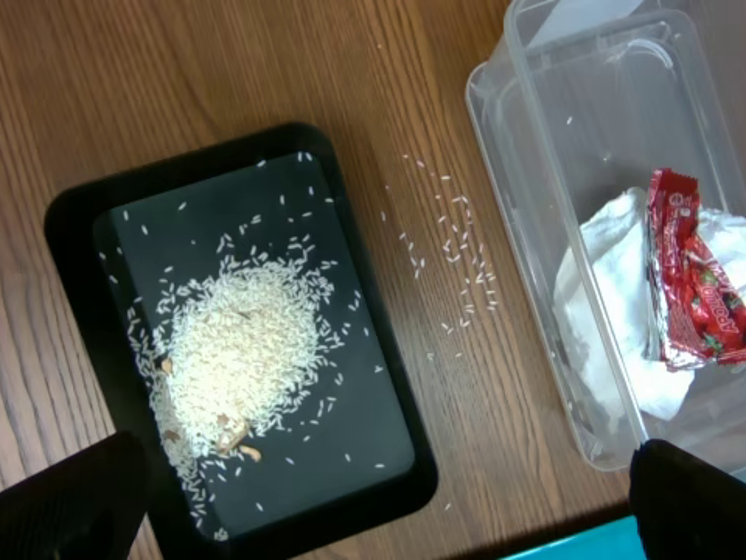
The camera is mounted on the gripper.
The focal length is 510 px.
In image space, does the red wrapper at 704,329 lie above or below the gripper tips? above
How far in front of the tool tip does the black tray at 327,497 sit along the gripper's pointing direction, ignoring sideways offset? 0.191 m
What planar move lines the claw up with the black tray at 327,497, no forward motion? left 0.049 m / down 0.231 m
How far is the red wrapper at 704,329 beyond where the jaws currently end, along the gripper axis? 0.215 m
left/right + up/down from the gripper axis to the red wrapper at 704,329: right 0.206 m / down 0.102 m
